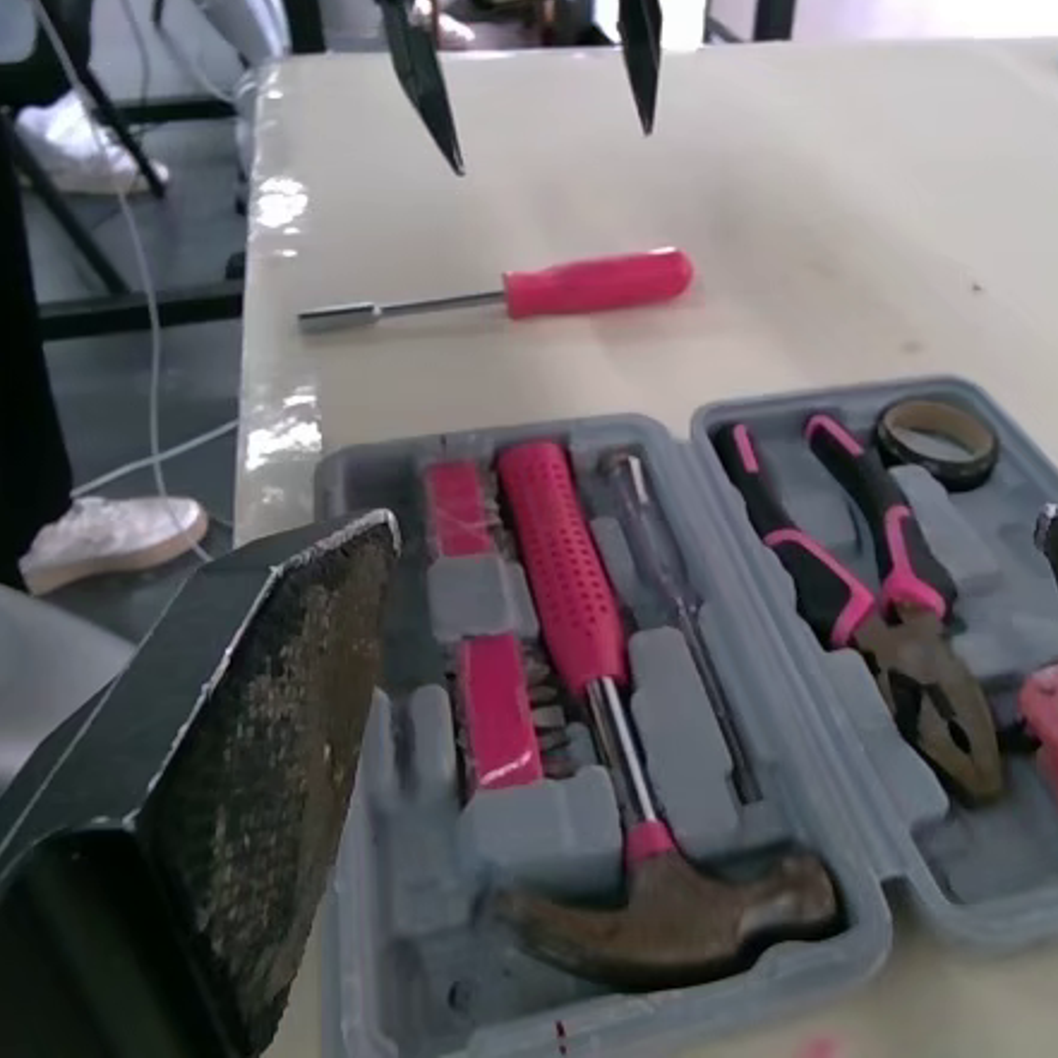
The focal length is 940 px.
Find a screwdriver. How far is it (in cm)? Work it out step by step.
Location: (653, 277)
Opposite edges: (301, 327), (693, 271)
Apparent span = sqrt((693 - 301)^2 + (327 - 271)^2) = 396 px
Real span: about 17.4 cm
Depth = focal length * real span / apparent span = 940 * 17.4 / 396 = 41.3 cm
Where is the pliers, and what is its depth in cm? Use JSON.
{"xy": [898, 627], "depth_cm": 26.8}
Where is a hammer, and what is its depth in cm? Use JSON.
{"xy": [689, 927], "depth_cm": 20.4}
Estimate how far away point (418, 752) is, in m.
0.237
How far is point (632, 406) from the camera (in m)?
0.370
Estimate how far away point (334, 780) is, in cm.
8.0
